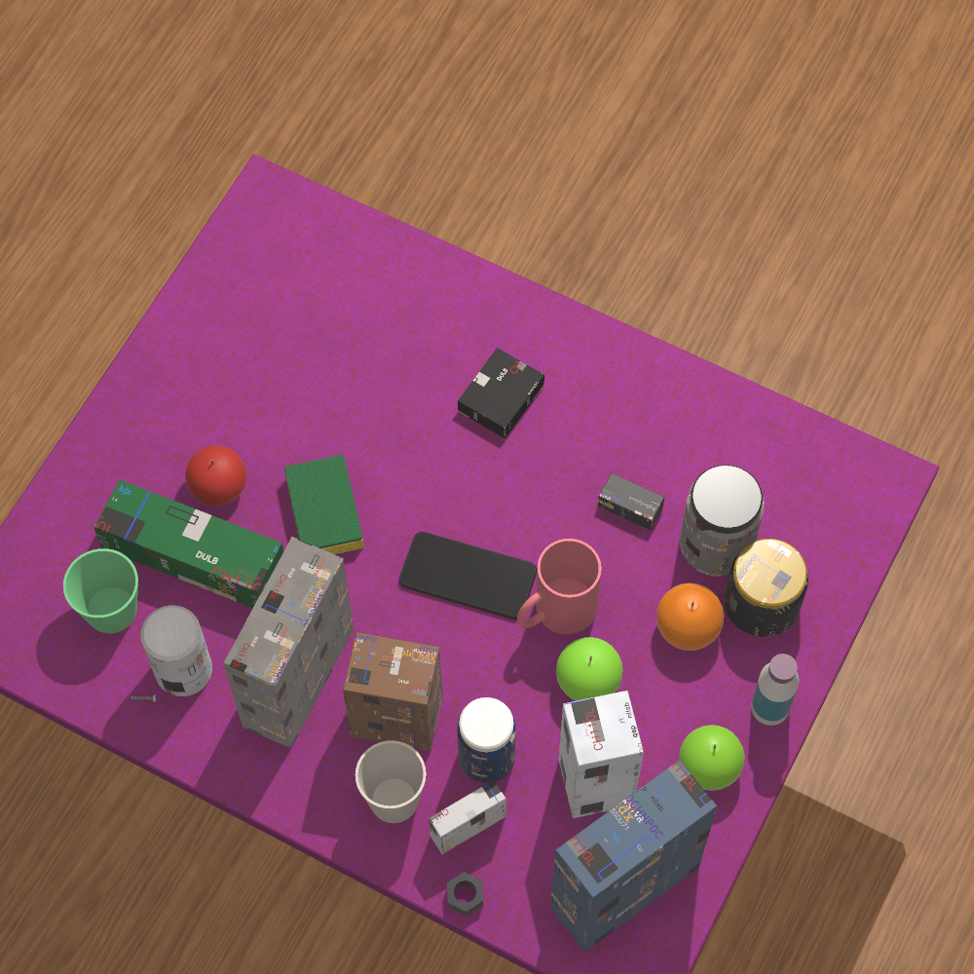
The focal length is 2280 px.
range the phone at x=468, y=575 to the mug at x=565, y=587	0.11 m
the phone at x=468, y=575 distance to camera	2.65 m
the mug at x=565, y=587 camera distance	2.65 m
